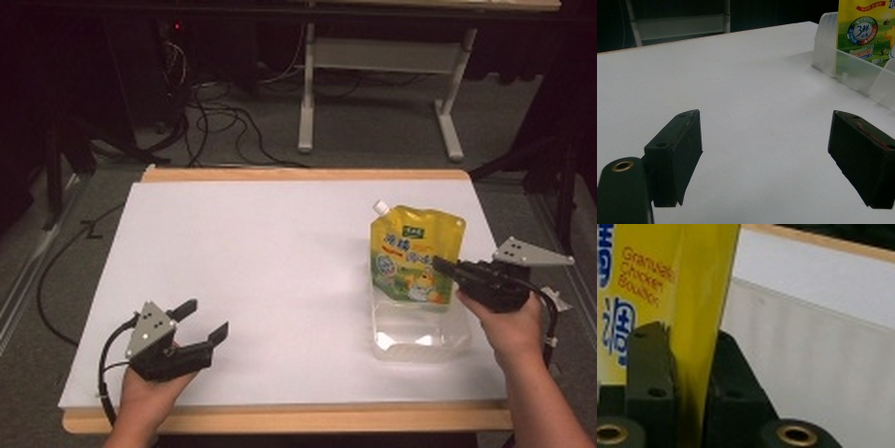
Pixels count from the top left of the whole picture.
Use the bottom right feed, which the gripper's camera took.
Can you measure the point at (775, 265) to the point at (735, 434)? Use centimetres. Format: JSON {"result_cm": 34.6}
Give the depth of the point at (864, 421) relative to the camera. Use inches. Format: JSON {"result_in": 8.9}
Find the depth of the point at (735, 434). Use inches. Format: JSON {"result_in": 3.1}
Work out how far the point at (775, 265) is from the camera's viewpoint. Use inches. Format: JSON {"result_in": 16.4}
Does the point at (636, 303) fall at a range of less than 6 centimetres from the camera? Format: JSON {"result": false}
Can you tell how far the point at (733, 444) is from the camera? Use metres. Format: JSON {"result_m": 0.080}
